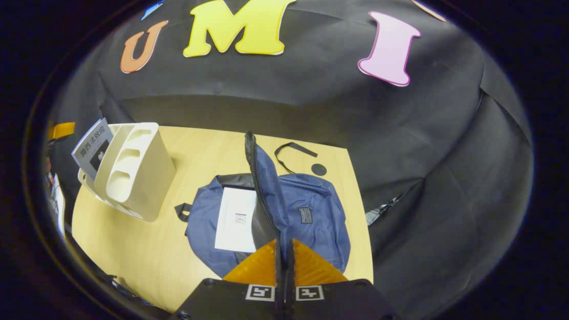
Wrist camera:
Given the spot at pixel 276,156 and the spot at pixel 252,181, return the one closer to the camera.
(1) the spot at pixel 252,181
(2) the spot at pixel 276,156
1
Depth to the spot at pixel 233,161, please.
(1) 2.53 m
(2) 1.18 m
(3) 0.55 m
3
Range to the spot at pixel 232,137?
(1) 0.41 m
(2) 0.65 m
2
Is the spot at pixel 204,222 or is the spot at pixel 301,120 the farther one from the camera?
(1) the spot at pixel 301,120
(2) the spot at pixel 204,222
1
